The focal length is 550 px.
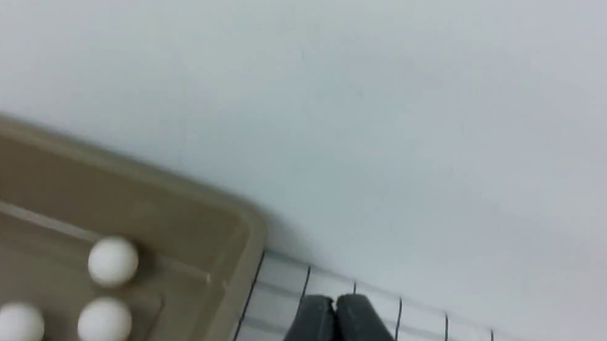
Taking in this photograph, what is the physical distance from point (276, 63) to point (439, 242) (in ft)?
0.706

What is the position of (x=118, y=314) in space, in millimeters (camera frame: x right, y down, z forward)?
(-146, 114, 441)

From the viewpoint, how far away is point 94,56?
1.393 ft

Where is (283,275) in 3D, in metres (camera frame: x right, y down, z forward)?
(-0.019, 0.102, 0.533)

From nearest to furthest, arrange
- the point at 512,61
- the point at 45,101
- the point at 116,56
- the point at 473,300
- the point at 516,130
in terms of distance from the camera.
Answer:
1. the point at 512,61
2. the point at 516,130
3. the point at 116,56
4. the point at 45,101
5. the point at 473,300

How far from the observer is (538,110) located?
0.358 metres

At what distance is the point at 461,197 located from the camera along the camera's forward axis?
1.422 feet

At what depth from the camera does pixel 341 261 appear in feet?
1.764

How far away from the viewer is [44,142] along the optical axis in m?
0.464

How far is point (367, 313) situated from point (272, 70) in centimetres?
30.5

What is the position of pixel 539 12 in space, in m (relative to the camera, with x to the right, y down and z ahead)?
(0.131, -0.088, 0.311)

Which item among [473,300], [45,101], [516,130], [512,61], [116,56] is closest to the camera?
[512,61]

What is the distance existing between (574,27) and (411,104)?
109mm

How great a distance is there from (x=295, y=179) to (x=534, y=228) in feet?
0.645

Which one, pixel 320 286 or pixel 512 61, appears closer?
pixel 512 61

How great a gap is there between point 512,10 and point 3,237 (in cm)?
45.2

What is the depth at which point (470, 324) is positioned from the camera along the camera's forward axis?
1.785 ft

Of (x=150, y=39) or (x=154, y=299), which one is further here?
(x=154, y=299)

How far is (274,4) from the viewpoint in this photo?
0.352m

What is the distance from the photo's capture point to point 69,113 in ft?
1.579

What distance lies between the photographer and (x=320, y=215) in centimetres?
49.3

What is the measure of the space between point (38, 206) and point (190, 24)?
256 millimetres

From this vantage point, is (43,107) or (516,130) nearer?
(516,130)
